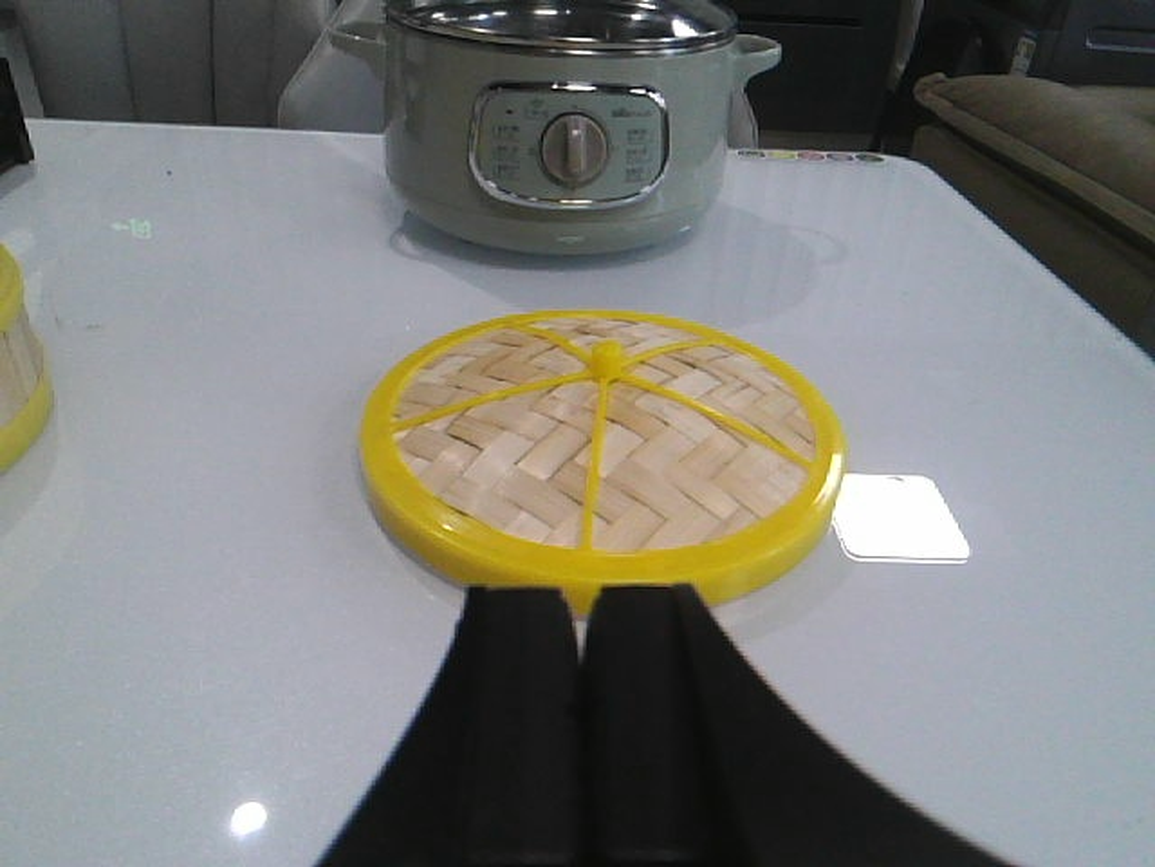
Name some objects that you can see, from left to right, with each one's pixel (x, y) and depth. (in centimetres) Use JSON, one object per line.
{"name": "yellow woven bamboo lid", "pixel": [578, 452], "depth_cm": 36.0}
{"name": "black object", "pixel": [665, 746], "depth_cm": 8.4}
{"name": "brown cushion", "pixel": [1099, 150], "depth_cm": 118.2}

